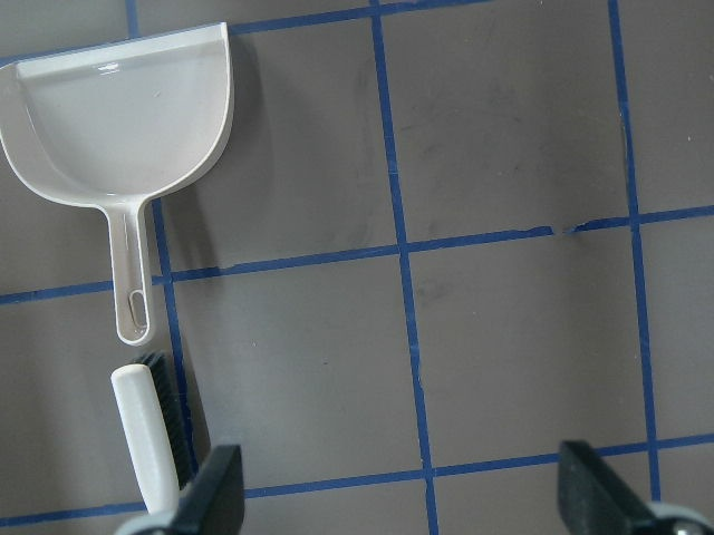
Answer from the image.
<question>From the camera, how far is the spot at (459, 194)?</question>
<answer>20.5 inches</answer>
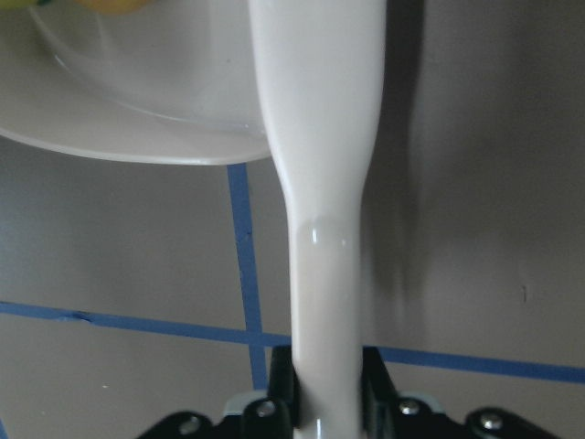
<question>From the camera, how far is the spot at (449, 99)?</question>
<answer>6.8 inches</answer>
